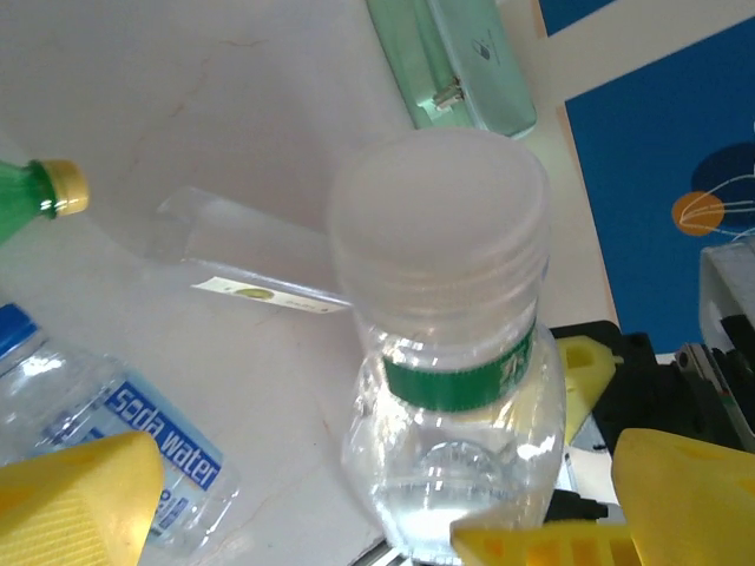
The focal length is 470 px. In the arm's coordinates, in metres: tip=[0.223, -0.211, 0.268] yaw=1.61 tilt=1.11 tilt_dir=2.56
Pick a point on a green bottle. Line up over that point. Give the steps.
Green bottle: pixel (48, 189)
Spot straight below the gripper: (34, 459)
Offset right in the image ~ -0.035 m (as if seen from straight overhead; perspective puts the point's pixel right of the landing spot)
Offset up in the image ~ 0.133 m
Image right, in the arm's axes = (cos(yaw), sin(yaw)) = (cos(1.61), sin(1.61)) = (-0.039, 0.999)
Image up, in the arm's axes = (-sin(yaw), cos(yaw)) = (-0.999, -0.039)
Move = offset right * image right + offset up * image up = -0.035 * (-0.039, 0.999) + 0.133 * (-0.999, -0.039) = (-0.132, -0.040) m
New position = tip + move = (0.223, -0.211) + (-0.132, -0.040) = (0.091, -0.251) m
Length of the move = sqrt((-0.132)**2 + (-0.040)**2) = 0.138 m
Lined up already (within 0.02 m)? 0.138 >= 0.02, so no
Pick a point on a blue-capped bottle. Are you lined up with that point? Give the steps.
Blue-capped bottle: pixel (66, 395)
Spot straight below the gripper: (34, 459)
Offset right in the image ~ -0.004 m
Offset up in the image ~ 0.029 m
Image right, in the arm's axes = (cos(yaw), sin(yaw)) = (cos(1.61), sin(1.61)) = (-0.039, 0.999)
Image up, in the arm's axes = (-sin(yaw), cos(yaw)) = (-0.999, -0.039)
Move = offset right * image right + offset up * image up = -0.004 * (-0.039, 0.999) + 0.029 * (-0.999, -0.039) = (-0.029, -0.005) m
New position = tip + move = (0.223, -0.211) + (-0.029, -0.005) = (0.194, -0.216) m
Length of the move = sqrt((-0.029)**2 + (-0.005)**2) = 0.029 m
Lined up (within 0.02 m)? 0.029 >= 0.02, so no
